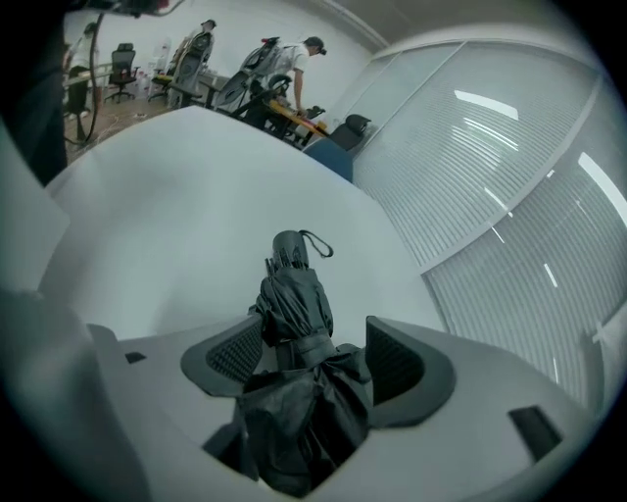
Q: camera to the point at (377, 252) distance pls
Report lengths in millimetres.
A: 427 millimetres
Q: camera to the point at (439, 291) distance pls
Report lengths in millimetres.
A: 436 millimetres
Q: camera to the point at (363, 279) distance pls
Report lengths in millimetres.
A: 312 millimetres
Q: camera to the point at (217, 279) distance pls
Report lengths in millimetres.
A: 154 millimetres
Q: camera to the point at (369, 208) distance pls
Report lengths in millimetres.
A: 628 millimetres
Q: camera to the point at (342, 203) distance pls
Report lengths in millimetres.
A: 475 millimetres
